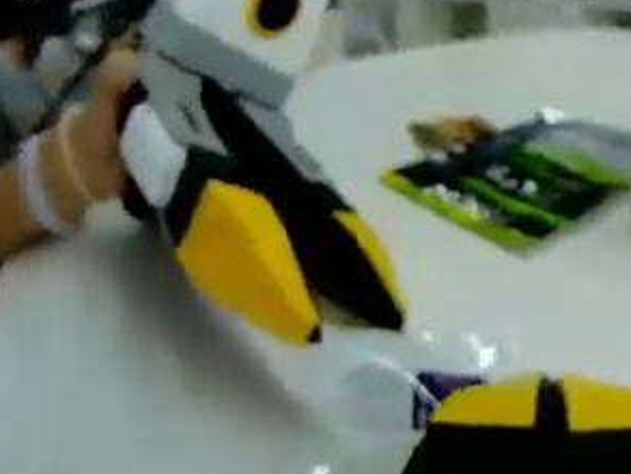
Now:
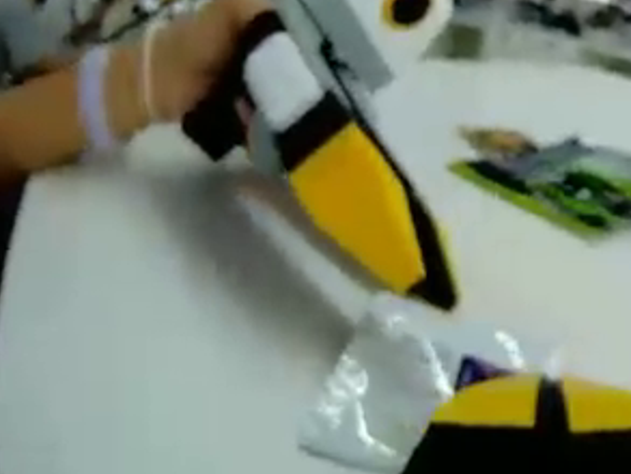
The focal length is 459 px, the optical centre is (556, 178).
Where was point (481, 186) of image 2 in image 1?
[413, 197]
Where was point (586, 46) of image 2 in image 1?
[591, 4]
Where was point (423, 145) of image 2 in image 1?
[367, 153]
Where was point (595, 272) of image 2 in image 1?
[518, 294]
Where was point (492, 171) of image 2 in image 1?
[430, 174]
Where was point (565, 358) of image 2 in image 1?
hidden
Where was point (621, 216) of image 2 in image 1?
[570, 209]
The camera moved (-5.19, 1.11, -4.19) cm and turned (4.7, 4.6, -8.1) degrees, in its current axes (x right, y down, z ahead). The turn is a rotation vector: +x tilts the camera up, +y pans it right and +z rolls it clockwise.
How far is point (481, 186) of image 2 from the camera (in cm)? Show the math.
In image 1: (413, 197)
Lens distortion: small
With the camera's turn undone = (413, 197) rotated by (-4.7, -4.6, 8.1) degrees = (367, 212)
Parallax in x = 367 - 481 = -114 px
Pixels from centre = 367 - 556 = -189 px
Depth = (focal length · move right - pixels from centre · move ahead) / parallax = (459 · (-5.19) - (-189) · (-4.19)) / (-114) = (-2382.21 - 791.91) / (-114) = -3174.12 / (-114) = 27.8 cm
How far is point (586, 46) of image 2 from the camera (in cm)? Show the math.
In image 1: (591, 4)
Lens distortion: too large to triangulate
Depth by eye ≈ 284.3 cm
